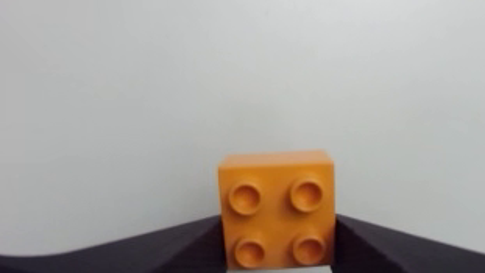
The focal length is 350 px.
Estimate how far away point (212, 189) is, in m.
0.152
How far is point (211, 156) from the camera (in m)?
0.152
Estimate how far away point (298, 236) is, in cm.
9.9
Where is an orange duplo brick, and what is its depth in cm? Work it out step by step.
Pixel: (278, 184)
Endpoints: (222, 213), (332, 207)
Apparent size = sqrt((332 - 222)^2 + (213 - 207)^2) = 110 px
True size: about 3.2 cm
Depth = focal length * true size / apparent size = 350 * 3.2 / 110 = 10.2 cm
